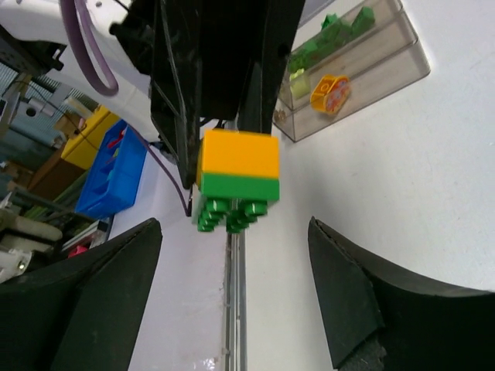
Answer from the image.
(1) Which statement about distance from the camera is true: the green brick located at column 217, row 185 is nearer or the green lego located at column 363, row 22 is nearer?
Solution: the green brick is nearer
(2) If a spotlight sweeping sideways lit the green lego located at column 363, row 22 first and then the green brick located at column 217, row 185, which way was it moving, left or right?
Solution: left
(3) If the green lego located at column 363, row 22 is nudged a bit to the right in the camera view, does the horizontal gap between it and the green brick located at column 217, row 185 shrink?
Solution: no
